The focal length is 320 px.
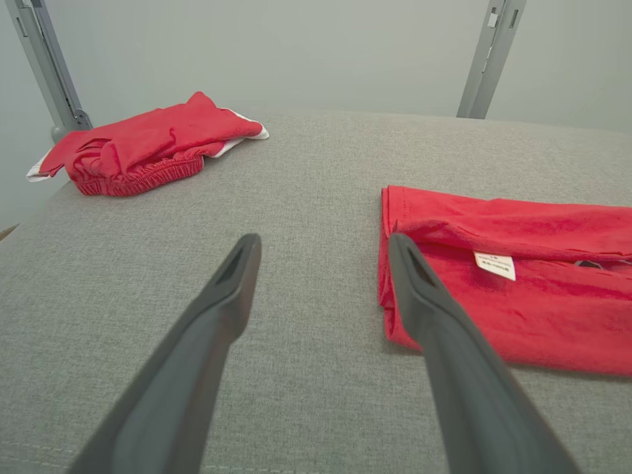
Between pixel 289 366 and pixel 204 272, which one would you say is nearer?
pixel 289 366

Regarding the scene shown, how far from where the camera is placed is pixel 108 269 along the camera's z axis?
23.4cm

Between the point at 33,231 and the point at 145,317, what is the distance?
16.1 centimetres

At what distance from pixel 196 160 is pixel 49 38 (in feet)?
2.333

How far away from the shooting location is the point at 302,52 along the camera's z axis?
0.716 metres

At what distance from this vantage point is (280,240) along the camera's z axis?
25.6 centimetres

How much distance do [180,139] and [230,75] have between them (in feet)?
1.737

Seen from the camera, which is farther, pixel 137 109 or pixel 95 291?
pixel 137 109

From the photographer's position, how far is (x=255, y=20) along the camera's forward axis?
67.9cm

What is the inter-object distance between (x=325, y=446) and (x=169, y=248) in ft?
0.572

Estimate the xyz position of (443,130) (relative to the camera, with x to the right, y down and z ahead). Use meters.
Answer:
(0.172, -0.144, 0.433)

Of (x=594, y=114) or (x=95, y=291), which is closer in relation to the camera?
(x=95, y=291)

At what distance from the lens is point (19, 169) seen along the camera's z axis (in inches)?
23.97

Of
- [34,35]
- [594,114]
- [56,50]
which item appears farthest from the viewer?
[594,114]

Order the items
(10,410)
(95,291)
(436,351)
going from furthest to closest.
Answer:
(95,291)
(10,410)
(436,351)

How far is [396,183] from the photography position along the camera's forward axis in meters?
0.317

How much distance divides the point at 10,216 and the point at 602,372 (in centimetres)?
87.0

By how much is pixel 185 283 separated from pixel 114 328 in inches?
2.00

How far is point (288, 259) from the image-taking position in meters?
0.243

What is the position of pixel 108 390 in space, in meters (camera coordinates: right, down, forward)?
(-0.119, 0.088, 0.182)

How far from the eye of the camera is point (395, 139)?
39.7 centimetres

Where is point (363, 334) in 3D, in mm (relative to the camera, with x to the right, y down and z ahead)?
(30, 61, 207)

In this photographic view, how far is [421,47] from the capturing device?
0.699 meters
